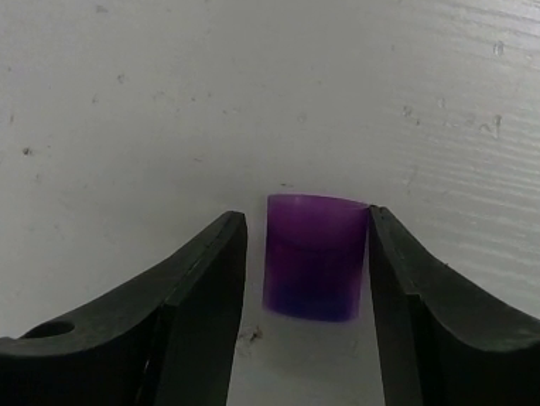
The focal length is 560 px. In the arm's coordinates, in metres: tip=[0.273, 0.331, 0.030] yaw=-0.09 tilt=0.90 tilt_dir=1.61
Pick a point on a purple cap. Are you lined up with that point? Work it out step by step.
Purple cap: pixel (315, 234)
Where the gripper would land if it went straight down: (306, 222)
Gap right in the image ≈ 0.003 m
Gap up in the image ≈ -0.002 m
Image right, in the arm's axes = (cos(yaw), sin(yaw)) = (cos(-0.09), sin(-0.09)) = (0.996, -0.090)
Image up, in the arm's axes = (-sin(yaw), cos(yaw)) = (0.090, 0.996)
Move = gap right * image right + gap up * image up = 0.003 * (0.996, -0.090) + (-0.002) * (0.090, 0.996) = (0.003, -0.002) m
Goal = tip + move = (0.273, 0.331) + (0.003, -0.002) = (0.276, 0.329) m
Length of the move = sqrt(0.003^2 + (-0.002)^2) = 0.004 m
Lined up (within 0.02 m)? 0.004 < 0.02, so yes
